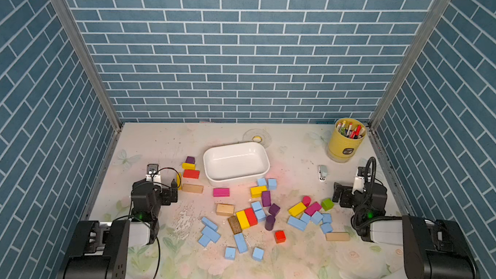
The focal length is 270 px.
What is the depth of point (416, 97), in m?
0.988
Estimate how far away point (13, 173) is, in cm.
67.6
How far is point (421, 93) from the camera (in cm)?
95.9
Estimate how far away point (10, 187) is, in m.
0.673
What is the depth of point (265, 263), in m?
0.847
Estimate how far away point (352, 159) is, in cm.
110.4
